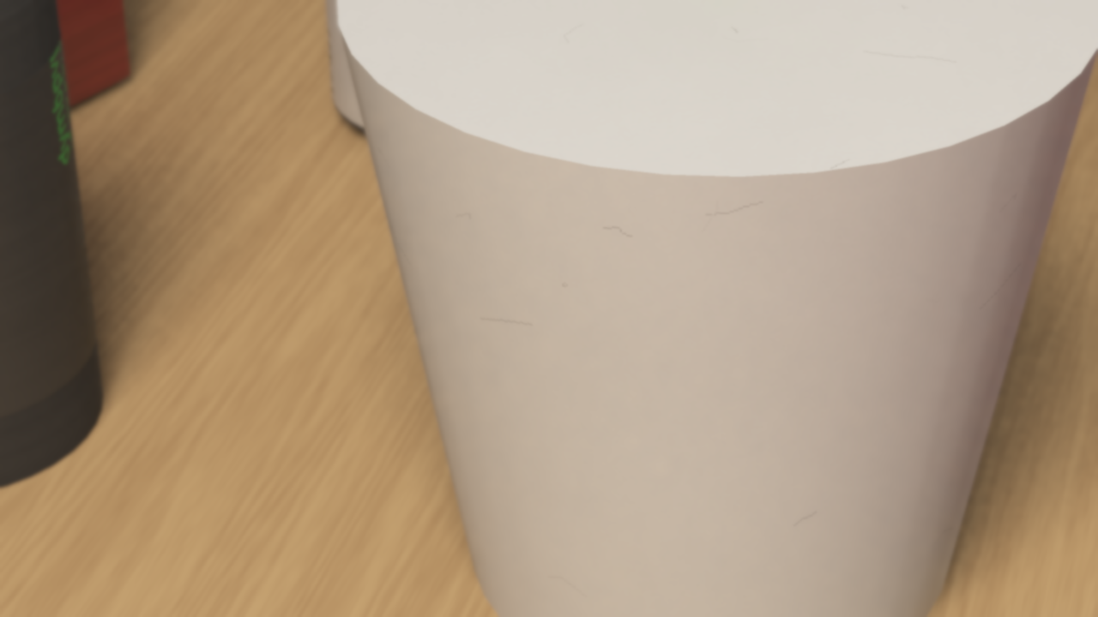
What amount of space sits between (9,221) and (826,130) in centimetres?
16.1

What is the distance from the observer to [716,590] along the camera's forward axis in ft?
1.453

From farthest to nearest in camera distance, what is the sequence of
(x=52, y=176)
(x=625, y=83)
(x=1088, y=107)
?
(x=1088, y=107)
(x=52, y=176)
(x=625, y=83)

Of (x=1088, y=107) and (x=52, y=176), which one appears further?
(x=1088, y=107)

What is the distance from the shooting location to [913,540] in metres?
0.453

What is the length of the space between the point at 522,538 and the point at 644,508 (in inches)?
1.12

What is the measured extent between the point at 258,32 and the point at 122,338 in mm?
137

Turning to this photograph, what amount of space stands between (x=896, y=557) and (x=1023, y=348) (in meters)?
0.107

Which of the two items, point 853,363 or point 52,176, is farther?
point 52,176

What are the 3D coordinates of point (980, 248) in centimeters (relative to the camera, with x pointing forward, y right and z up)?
(41.4, 6.3, 0.9)

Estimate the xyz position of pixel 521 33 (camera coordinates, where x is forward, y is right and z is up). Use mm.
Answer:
(427, -4, 42)

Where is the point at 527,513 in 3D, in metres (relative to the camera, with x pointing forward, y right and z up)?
(0.448, -0.003, -0.033)

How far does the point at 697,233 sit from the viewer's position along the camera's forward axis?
1.297 ft

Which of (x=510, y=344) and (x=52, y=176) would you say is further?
(x=52, y=176)

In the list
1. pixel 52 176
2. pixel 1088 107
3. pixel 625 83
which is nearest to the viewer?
pixel 625 83

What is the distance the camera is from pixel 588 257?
0.403 m

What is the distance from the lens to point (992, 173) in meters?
0.405

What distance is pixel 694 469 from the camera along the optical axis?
426mm

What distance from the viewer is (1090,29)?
16.73 inches

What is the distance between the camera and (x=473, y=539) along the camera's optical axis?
47.4 centimetres

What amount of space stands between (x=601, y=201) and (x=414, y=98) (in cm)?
3.4

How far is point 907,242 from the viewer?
1.323 ft
